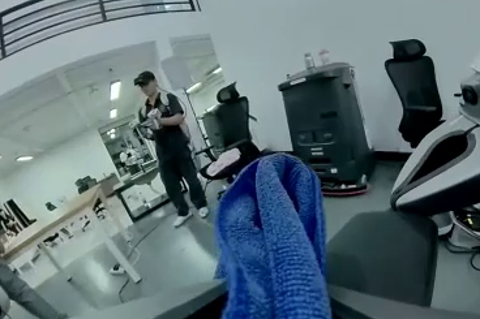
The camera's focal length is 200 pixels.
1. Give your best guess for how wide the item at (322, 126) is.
Around 0.62 m.
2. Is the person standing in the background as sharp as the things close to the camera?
No, a bit blurrier
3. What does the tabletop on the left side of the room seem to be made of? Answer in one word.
Wood
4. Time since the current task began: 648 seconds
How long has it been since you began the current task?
648 seconds
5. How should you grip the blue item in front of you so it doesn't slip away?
Pinch its folds firmly
